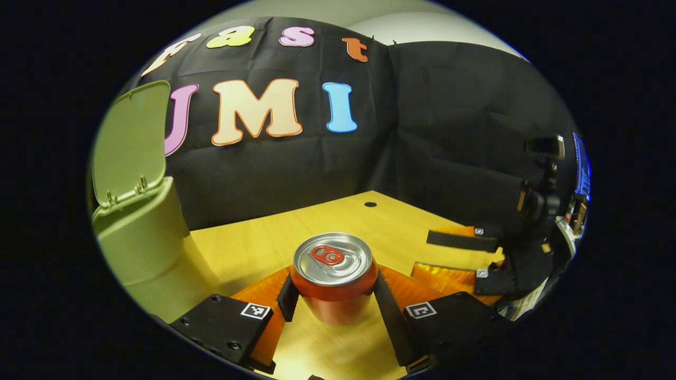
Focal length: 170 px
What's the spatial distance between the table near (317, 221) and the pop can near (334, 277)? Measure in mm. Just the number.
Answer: 540
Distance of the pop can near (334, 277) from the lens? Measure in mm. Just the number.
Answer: 81
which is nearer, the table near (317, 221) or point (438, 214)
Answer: table near (317, 221)
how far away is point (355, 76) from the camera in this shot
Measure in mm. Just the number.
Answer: 653
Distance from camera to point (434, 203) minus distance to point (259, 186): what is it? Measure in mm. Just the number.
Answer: 193
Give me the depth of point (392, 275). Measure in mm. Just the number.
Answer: 105
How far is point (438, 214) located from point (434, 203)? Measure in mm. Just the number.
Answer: 71
